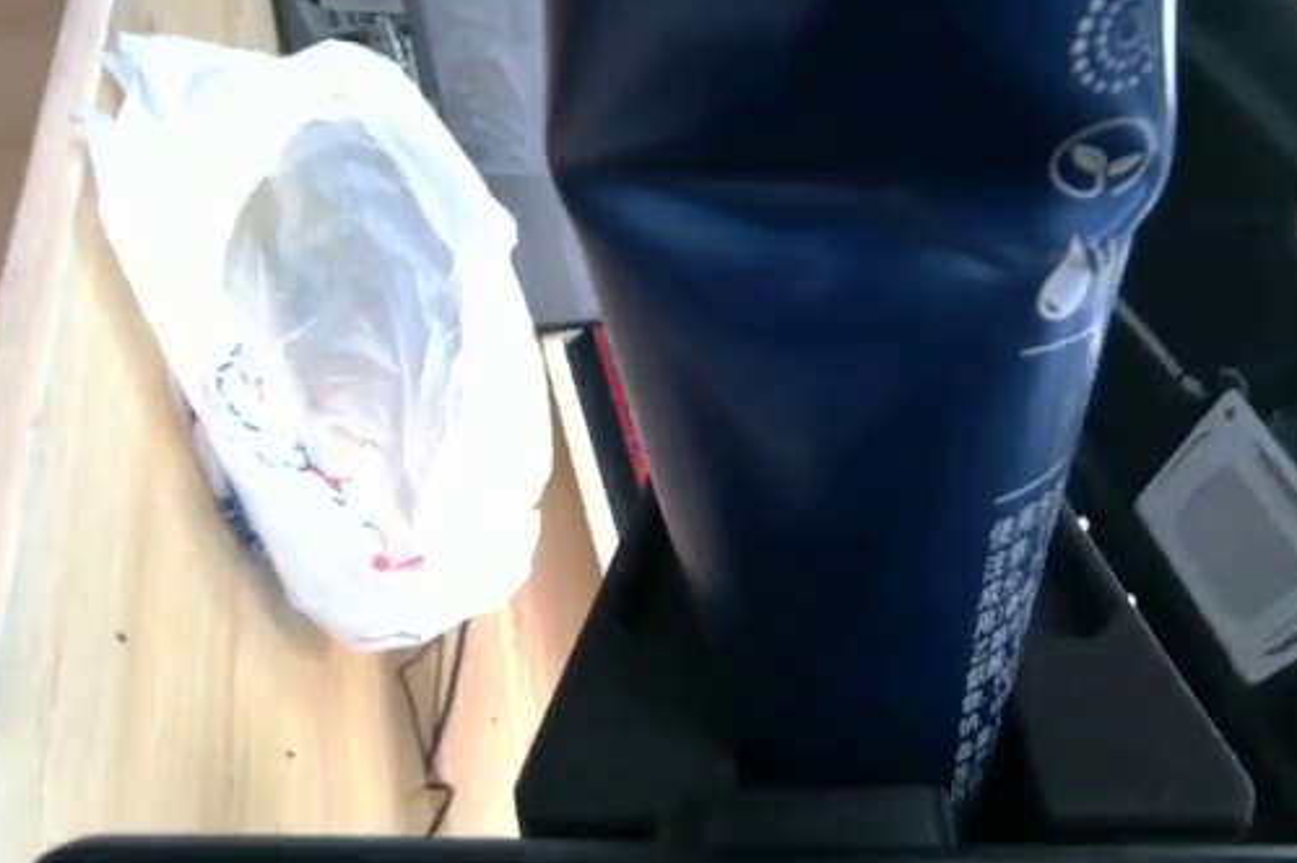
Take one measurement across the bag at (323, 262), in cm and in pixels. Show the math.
Actual span ≈ 31.2 cm
Edge pixels: (235, 50), (471, 616)
Span in the image = sqrt((471 - 235)^2 + (616 - 50)^2) = 613 px
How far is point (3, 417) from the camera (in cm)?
25.6
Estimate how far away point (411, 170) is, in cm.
51.3
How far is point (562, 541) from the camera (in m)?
0.78
